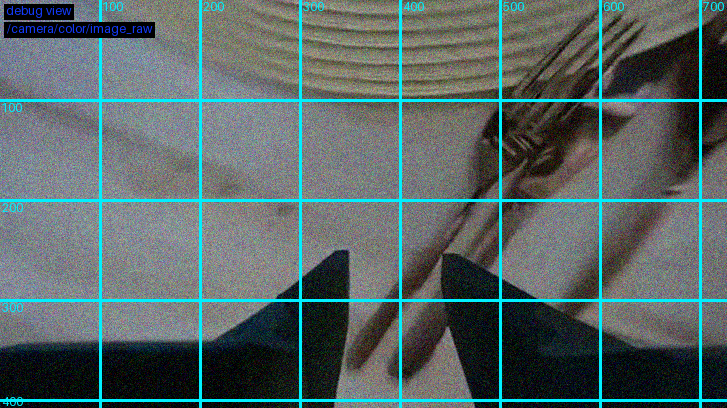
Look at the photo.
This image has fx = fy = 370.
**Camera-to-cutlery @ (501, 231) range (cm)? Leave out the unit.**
14.9

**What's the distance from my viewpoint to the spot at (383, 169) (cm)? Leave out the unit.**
14.4

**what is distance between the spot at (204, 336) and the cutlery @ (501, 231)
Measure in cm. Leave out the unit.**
16.5

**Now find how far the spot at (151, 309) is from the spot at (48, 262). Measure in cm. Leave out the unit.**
5.9

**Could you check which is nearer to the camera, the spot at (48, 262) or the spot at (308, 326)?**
spot at (308, 326)

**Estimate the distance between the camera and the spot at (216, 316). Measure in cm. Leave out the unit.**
19.4

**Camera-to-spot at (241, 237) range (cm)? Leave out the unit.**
16.8

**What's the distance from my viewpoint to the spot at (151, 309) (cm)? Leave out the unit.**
19.8

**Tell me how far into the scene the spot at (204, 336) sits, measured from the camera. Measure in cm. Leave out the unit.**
20.1

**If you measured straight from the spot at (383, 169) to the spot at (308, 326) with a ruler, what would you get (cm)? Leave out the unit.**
9.1

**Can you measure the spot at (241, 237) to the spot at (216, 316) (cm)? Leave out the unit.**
5.5

